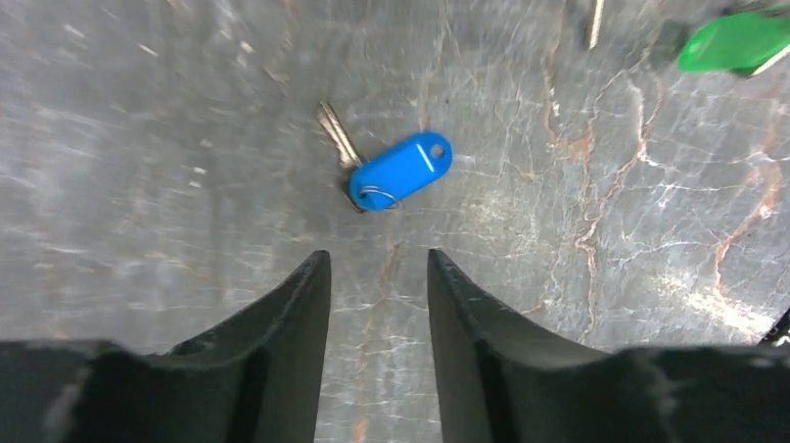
If columns are counted from the image's right edge, is the key seen at (326,115)'s column number minus the green tag seen at (741,39)'s positive or negative?
=> positive
With image x growing to the right, if the target is the green tag seen at (741,39) and the gripper is at the blue tag seen at (413,163), is the error (target x minus gripper x) positive or negative?
=> positive
